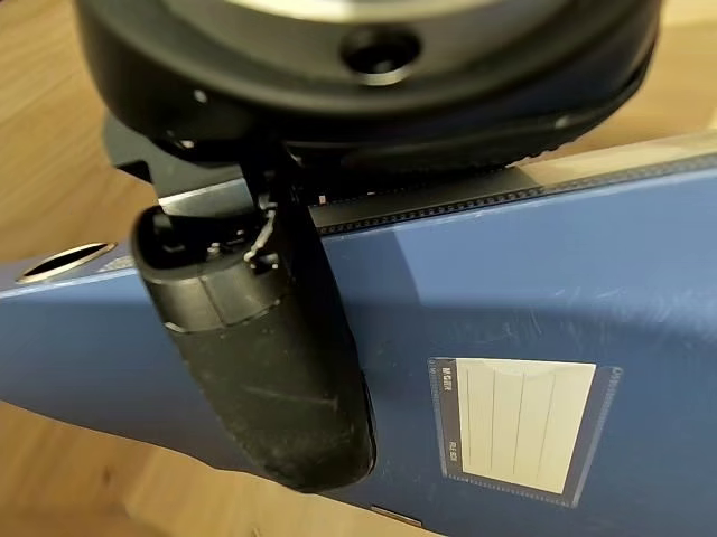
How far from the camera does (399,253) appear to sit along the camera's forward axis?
7.5 centimetres

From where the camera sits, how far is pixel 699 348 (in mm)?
76

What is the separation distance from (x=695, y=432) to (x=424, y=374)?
0.073 meters

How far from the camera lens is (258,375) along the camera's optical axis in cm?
6.4

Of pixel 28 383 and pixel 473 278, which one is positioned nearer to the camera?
pixel 473 278

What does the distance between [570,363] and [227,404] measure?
0.268 feet

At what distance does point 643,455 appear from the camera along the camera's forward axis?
99 millimetres

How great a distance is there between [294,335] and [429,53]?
48 millimetres

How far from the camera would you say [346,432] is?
7.5 centimetres

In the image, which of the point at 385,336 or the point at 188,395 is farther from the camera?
the point at 188,395

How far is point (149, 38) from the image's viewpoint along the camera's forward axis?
0.137ft

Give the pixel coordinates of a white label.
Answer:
(514,431)

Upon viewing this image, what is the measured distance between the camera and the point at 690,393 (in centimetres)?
8.3

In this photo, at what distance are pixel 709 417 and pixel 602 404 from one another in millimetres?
26

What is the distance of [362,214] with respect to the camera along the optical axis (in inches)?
3.01

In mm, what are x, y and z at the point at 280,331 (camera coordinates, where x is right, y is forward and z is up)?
(-14, 60, -9)

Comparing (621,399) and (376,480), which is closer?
(621,399)

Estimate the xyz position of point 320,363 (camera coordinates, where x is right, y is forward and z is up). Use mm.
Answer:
(-7, 66, -16)
